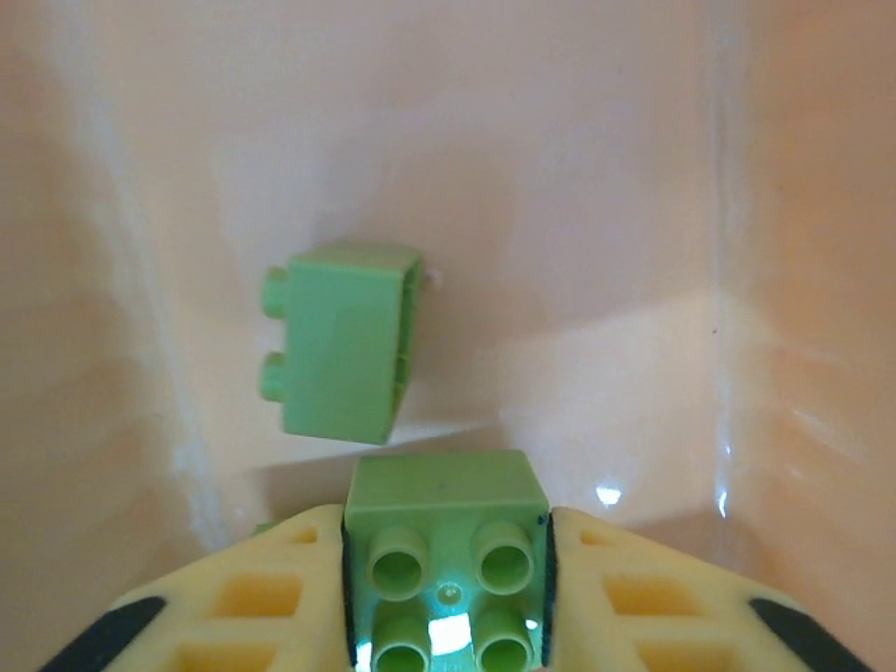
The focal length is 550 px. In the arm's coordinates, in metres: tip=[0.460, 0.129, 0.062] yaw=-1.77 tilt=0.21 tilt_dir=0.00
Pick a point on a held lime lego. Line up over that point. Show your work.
Held lime lego: pixel (445, 511)
Going straight down, the gripper lands at: (455, 537)
Gap right in the image ≈ -0.001 m
Gap up in the image ≈ 0.010 m
Image right, in the arm's axes = (cos(yaw), sin(yaw)) = (cos(-1.77), sin(-1.77)) = (-0.198, -0.980)
Image up, in the arm's axes = (-sin(yaw), cos(yaw)) = (0.980, -0.198)
Move = gap right × image right + gap up × image up = -0.001 × (-0.198, -0.980) + 0.010 × (0.980, -0.198) = (0.010, -0.001) m
Goal = tip + move = (0.460, 0.129) + (0.010, -0.001) = (0.470, 0.128) m
Distance to move = √(0.010² + (-0.001)²) = 0.010 m
Already lined up (within 0.02 m)? 0.010 < 0.02, so yes
